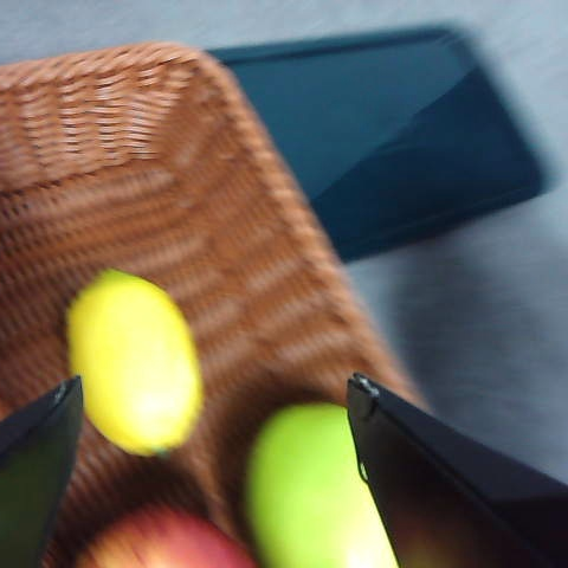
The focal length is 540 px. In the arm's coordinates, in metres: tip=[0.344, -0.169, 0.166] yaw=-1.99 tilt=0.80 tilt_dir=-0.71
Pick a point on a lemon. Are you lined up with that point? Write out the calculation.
Lemon: pixel (135, 361)
Spot straight below the gripper: (150, 441)
Gap right in the image ~ -0.009 m
Gap up in the image ~ 0.031 m
Image right, in the arm's axes = (cos(yaw), sin(yaw)) = (cos(-1.99), sin(-1.99)) = (-0.407, -0.913)
Image up, in the arm's axes = (-sin(yaw), cos(yaw)) = (0.913, -0.407)
Move = gap right * image right + gap up * image up = -0.009 * (-0.407, -0.913) + 0.031 * (0.913, -0.407) = (0.032, -0.004) m
New position = tip + move = (0.344, -0.169) + (0.032, -0.004) = (0.376, -0.173) m
Length of the move = sqrt(0.032**2 + (-0.004)**2) = 0.032 m
Lined up (within 0.02 m)? 0.032 >= 0.02, so no
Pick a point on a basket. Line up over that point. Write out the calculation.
Basket: pixel (220, 225)
Spot straight below the gripper: (150, 441)
Gap right in the image ~ 0.039 m
Gap up in the image ~ 0.121 m
Image right, in the arm's axes = (cos(yaw), sin(yaw)) = (cos(-1.99), sin(-1.99)) = (-0.407, -0.913)
Image up, in the arm's axes = (-sin(yaw), cos(yaw)) = (0.913, -0.407)
Move = gap right * image right + gap up * image up = 0.039 * (-0.407, -0.913) + 0.121 * (0.913, -0.407) = (0.095, -0.085) m
New position = tip + move = (0.344, -0.169) + (0.095, -0.085) = (0.439, -0.254) m
Length of the move = sqrt(0.095**2 + (-0.085)**2) = 0.127 m
Already lined up (within 0.02 m)? 0.127 >= 0.02, so no
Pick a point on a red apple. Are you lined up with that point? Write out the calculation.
Red apple: pixel (162, 542)
Spot straight below the gripper: (150, 441)
Gap right in the image ~ 0.003 m
Gap up in the image ~ -0.036 m
Image right, in the arm's axes = (cos(yaw), sin(yaw)) = (cos(-1.99), sin(-1.99)) = (-0.407, -0.913)
Image up, in the arm's axes = (-sin(yaw), cos(yaw)) = (0.913, -0.407)
Move = gap right * image right + gap up * image up = 0.003 * (-0.407, -0.913) + (-0.036) * (0.913, -0.407) = (-0.034, 0.012) m
New position = tip + move = (0.344, -0.169) + (-0.034, 0.012) = (0.310, -0.157) m
Length of the move = sqrt((-0.034)**2 + 0.012**2) = 0.036 m
Lined up (within 0.02 m)? 0.036 >= 0.02, so no
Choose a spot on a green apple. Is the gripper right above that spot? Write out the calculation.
Green apple: pixel (308, 491)
Spot straight below the gripper: (150, 441)
Gap right in the image ~ 0.059 m
Gap up in the image ~ -0.020 m
Image right, in the arm's axes = (cos(yaw), sin(yaw)) = (cos(-1.99), sin(-1.99)) = (-0.407, -0.913)
Image up, in the arm's axes = (-sin(yaw), cos(yaw)) = (0.913, -0.407)
Move = gap right * image right + gap up * image up = 0.059 * (-0.407, -0.913) + (-0.020) * (0.913, -0.407) = (-0.042, -0.046) m
New position = tip + move = (0.344, -0.169) + (-0.042, -0.046) = (0.302, -0.215) m
Length of the move = sqrt((-0.042)**2 + (-0.046)**2) = 0.062 m
Lined up (within 0.02 m)? 0.062 >= 0.02, so no
